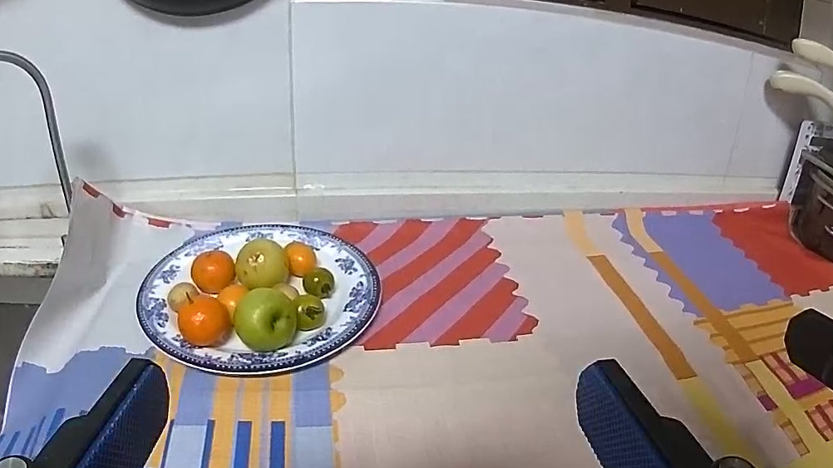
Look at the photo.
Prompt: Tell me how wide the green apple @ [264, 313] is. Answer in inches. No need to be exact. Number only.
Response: 2

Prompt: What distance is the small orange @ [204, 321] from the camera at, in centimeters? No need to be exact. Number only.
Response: 37

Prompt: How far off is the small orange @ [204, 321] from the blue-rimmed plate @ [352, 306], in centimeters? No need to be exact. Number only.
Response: 13

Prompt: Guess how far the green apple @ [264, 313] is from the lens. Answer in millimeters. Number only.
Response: 369

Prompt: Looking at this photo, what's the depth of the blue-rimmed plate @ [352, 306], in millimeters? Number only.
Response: 431

